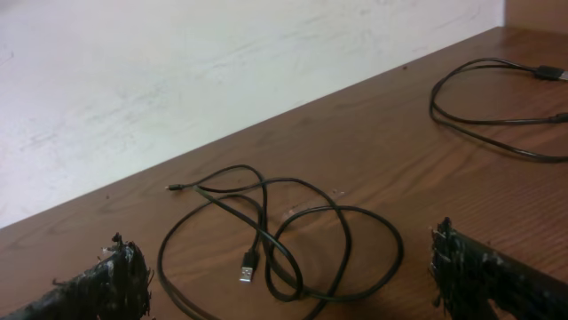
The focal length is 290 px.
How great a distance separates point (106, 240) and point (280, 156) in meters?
0.31

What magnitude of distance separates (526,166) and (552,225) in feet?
0.26

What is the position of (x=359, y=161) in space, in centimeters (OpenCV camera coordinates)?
(10.8, 0.3, 39.8)

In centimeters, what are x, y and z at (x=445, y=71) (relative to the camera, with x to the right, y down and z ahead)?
(29.9, -15.9, 52.3)

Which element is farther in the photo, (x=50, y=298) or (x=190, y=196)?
(x=190, y=196)

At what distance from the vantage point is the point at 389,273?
0.832ft

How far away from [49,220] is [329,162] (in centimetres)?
59.4

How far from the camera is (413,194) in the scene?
318 mm

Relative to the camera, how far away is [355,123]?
19.10 inches

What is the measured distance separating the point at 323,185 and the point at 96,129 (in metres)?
0.48

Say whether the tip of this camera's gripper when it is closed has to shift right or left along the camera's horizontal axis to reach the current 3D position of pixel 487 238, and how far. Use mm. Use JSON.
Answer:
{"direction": "right", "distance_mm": 179}

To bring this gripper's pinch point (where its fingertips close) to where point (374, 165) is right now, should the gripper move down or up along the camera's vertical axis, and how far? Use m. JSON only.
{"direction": "up", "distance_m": 0.026}

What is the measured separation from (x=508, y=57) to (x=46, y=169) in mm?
913

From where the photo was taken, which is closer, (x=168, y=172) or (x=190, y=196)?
(x=190, y=196)

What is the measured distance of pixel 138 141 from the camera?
0.60 m

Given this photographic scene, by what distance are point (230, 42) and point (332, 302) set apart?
46.8 cm

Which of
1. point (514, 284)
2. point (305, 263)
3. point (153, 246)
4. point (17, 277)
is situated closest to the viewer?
point (514, 284)

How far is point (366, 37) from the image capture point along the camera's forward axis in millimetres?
573

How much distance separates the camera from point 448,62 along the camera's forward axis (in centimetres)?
54.5

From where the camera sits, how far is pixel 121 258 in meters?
0.08

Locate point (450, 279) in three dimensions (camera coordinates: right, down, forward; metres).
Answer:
(0.051, 0.037, 0.086)

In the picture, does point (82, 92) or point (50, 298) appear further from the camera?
point (82, 92)

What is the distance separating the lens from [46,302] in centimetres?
6.2

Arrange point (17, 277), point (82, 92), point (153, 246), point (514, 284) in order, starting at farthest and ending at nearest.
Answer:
1. point (82, 92)
2. point (17, 277)
3. point (153, 246)
4. point (514, 284)

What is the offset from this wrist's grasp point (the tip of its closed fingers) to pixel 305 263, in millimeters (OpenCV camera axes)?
(25, 73, 200)

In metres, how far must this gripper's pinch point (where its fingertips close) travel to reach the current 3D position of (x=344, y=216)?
0.25

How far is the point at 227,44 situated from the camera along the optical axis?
21.16 inches
